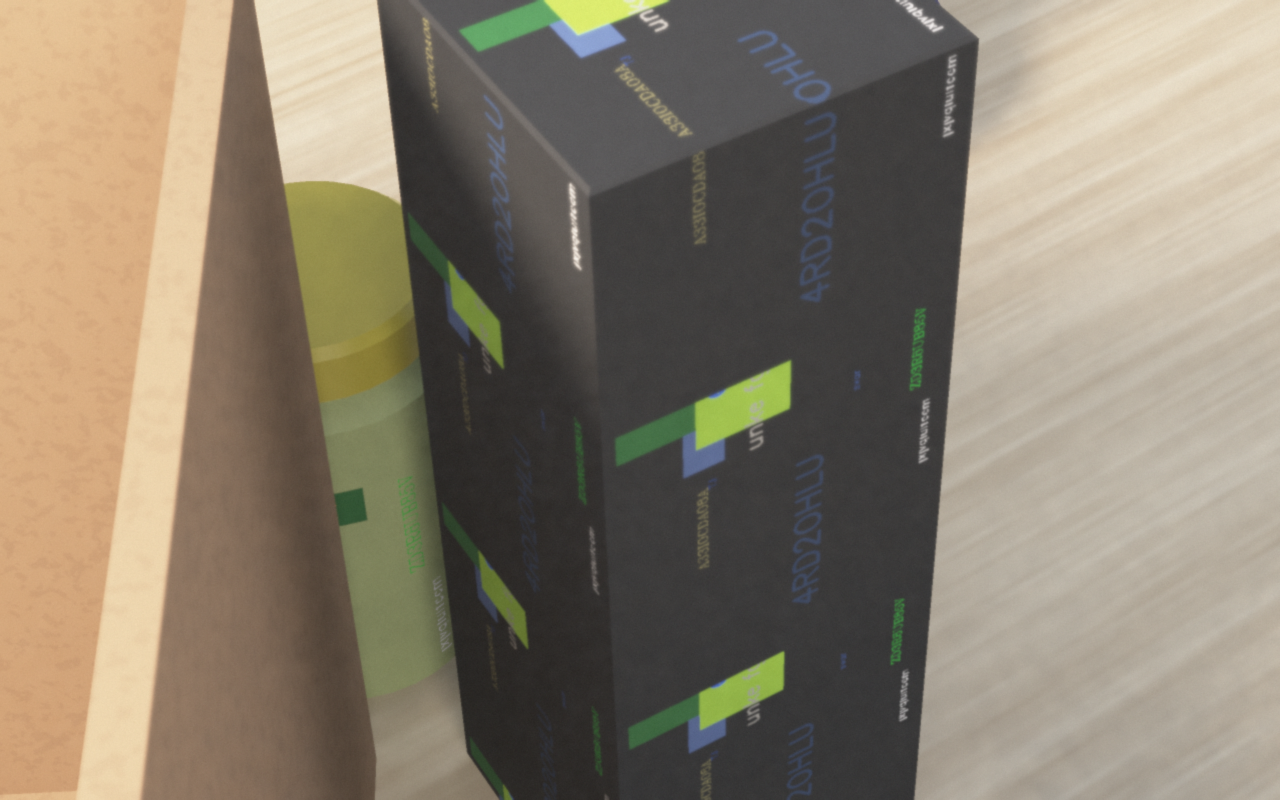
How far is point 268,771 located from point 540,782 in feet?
0.440

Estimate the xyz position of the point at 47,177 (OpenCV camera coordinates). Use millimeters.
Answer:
(-101, -38, 435)

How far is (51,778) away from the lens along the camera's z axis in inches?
21.78

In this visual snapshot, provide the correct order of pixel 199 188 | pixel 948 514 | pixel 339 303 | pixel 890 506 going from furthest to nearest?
pixel 948 514 → pixel 339 303 → pixel 890 506 → pixel 199 188

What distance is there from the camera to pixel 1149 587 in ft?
1.950

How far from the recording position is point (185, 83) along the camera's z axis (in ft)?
1.248

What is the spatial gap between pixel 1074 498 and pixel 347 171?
8.89 inches

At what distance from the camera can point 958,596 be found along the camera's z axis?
594 millimetres

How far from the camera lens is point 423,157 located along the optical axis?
0.431 metres

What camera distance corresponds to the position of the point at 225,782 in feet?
1.148

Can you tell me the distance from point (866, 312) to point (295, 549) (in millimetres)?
106

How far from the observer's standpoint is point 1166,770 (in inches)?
21.93

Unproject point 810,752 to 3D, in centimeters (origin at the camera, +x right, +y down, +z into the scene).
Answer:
(3.4, 6.9, 50.2)

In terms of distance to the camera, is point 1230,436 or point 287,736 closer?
point 287,736

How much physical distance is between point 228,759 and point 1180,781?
26.9 cm

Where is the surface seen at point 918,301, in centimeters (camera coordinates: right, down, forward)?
(4.7, -1.7, 43.0)

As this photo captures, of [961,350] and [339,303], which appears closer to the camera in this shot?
[339,303]

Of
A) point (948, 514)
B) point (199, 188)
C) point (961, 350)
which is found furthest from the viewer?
point (961, 350)

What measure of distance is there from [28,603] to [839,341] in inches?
7.33

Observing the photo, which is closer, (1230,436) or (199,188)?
(199,188)

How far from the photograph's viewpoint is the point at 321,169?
0.710 m

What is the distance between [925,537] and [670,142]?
0.126 meters

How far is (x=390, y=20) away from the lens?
0.418 metres
